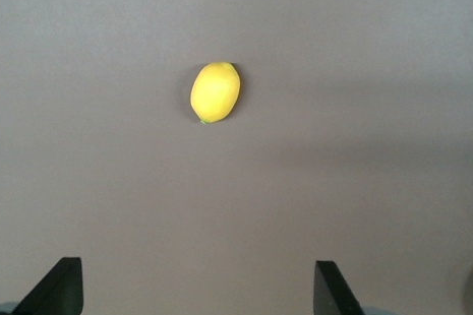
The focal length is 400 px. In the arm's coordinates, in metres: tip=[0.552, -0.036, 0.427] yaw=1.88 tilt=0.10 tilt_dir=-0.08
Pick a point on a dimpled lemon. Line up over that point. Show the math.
Dimpled lemon: at (215, 91)
Where the gripper would land: (228, 120)
Gap right in the image ≈ -0.014 m
Gap up in the image ≈ 0.048 m
Image right, in the arm's axes = (cos(yaw), sin(yaw)) = (cos(1.88), sin(1.88)) = (-0.304, 0.953)
Image up, in the arm's axes = (-sin(yaw), cos(yaw)) = (-0.953, -0.304)
Move = gap right × image right + gap up × image up = -0.014 × (-0.304, 0.953) + 0.048 × (-0.953, -0.304) = (-0.041, -0.028) m
Target = tip + move = (0.552, -0.036) + (-0.041, -0.028) = (0.511, -0.064) m
Length of the move = √((-0.041)² + (-0.028)²) = 0.050 m
Lined up before moving (within 0.02 m)? 0.050 ≥ 0.02, so no
